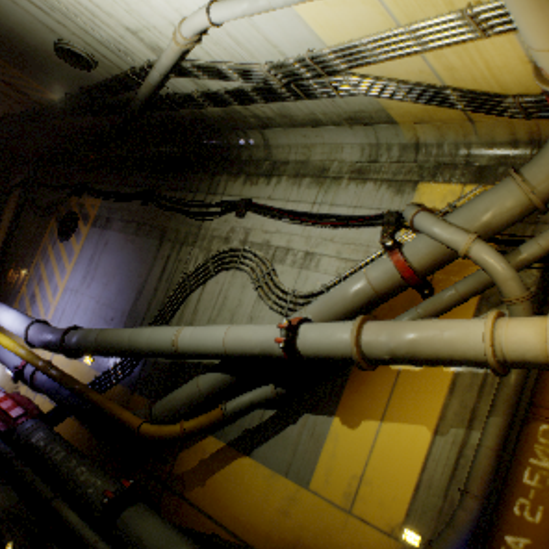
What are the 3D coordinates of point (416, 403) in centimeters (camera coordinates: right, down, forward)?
(166, 157, 762)

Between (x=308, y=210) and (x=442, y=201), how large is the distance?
7.15 ft

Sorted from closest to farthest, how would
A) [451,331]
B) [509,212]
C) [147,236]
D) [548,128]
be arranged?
[451,331] < [509,212] < [548,128] < [147,236]

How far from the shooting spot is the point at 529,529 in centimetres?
625

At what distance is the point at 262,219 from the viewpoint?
408 inches

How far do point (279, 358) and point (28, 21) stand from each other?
699 cm

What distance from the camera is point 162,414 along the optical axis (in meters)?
9.09

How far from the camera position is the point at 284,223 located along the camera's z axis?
32.9ft

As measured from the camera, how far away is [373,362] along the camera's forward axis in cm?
697

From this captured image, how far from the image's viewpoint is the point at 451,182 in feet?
27.7

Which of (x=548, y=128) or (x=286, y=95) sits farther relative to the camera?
(x=286, y=95)

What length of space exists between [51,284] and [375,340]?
9.75m

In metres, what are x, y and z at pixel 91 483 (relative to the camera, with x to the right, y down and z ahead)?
(-2.81, 3.18, 8.76)

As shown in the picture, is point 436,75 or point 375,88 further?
point 375,88

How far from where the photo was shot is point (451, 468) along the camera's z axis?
7.12 m

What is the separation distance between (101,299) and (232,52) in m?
6.37

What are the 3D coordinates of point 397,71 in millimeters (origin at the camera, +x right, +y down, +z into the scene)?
(1442, -2479, 7525)

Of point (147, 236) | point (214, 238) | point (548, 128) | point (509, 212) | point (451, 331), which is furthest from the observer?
point (147, 236)

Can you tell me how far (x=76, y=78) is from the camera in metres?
11.2

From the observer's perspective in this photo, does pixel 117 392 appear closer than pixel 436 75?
No

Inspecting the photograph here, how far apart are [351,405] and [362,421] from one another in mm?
271

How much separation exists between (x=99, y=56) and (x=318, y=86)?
4.12m

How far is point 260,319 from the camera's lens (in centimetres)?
957
